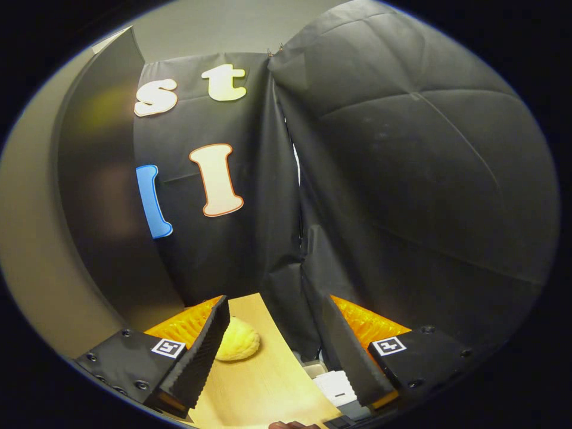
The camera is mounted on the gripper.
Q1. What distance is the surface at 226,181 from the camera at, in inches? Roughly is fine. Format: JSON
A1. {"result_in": 29}

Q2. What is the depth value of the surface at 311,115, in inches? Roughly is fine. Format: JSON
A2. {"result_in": 22}

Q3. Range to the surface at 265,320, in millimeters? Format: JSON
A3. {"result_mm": 584}

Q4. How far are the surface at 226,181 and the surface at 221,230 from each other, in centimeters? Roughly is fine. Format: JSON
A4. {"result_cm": 23}

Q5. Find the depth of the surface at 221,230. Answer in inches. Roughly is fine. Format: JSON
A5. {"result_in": 30}

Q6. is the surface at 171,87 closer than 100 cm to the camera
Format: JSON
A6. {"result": true}

